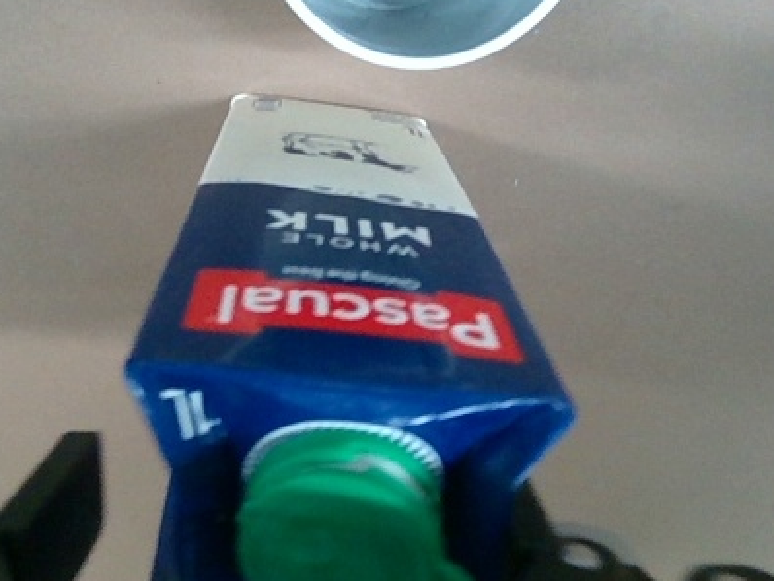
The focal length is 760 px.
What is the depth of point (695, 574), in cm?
10.4
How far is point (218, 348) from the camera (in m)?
0.113
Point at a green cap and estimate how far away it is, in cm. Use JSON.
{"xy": [343, 560], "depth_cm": 10.8}
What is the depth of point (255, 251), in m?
0.147
